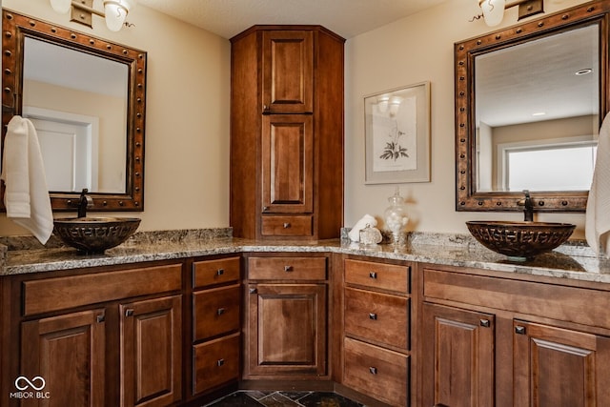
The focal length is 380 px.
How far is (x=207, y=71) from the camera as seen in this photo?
282 centimetres

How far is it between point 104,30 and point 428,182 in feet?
7.39

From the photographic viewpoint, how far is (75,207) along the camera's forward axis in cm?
216

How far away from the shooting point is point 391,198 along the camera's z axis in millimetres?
2559

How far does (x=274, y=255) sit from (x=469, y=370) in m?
1.20

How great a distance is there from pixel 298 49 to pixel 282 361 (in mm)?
2115

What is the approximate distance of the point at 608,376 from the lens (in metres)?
1.41

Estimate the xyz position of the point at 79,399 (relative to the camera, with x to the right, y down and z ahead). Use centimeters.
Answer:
(-100, 87, 167)

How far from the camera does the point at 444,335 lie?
5.99 ft

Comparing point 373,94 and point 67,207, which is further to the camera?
point 373,94

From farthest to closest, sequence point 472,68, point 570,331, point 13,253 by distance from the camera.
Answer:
point 472,68
point 13,253
point 570,331

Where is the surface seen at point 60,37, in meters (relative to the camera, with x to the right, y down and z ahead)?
(-1.38, -0.94, 2.12)

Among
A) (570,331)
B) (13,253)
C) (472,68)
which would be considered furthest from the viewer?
(472,68)

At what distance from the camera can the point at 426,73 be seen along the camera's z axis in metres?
2.49

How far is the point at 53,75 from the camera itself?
211 cm

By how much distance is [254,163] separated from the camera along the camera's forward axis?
107 inches

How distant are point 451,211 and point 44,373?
226 centimetres

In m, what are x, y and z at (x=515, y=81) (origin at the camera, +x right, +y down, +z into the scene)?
(1.20, -0.70, 2.15)

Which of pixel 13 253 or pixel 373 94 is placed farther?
pixel 373 94

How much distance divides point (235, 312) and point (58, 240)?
1.08 meters

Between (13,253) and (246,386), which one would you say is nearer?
(13,253)

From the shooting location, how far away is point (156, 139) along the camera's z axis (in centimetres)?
255

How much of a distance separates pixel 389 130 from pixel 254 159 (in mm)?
983
